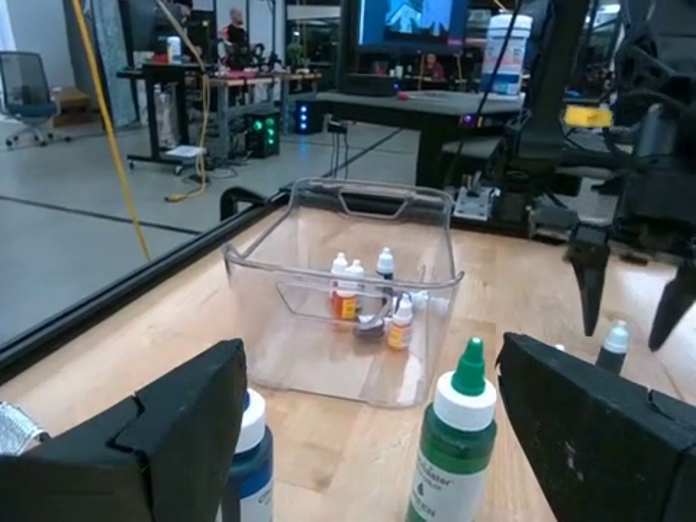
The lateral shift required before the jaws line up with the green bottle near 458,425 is 0.049 m to the right.
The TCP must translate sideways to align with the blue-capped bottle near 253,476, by 0.043 m to the left.
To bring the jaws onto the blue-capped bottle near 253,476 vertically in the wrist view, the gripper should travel 0.103 m down.
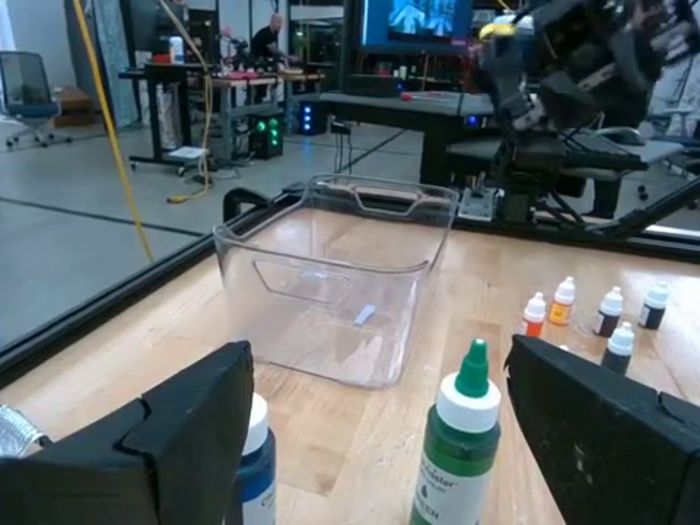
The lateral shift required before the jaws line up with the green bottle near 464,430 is 0.048 m to the right.
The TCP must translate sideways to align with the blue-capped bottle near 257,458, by 0.044 m to the left.
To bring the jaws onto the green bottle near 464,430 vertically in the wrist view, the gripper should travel 0.085 m down.
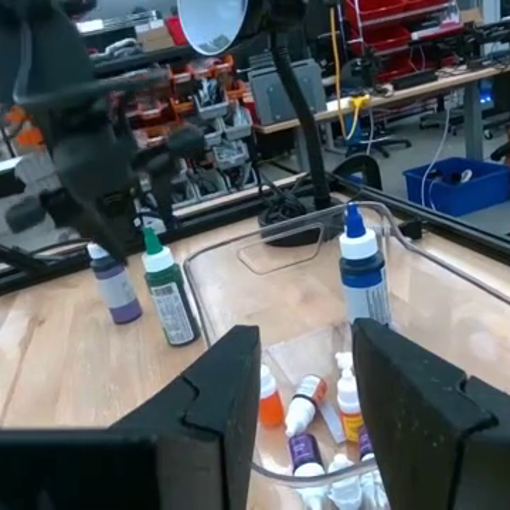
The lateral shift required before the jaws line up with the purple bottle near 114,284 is 0.176 m to the left.
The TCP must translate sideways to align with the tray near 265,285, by 0.008 m to the left.
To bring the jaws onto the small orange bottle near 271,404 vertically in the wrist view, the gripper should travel 0.147 m down.
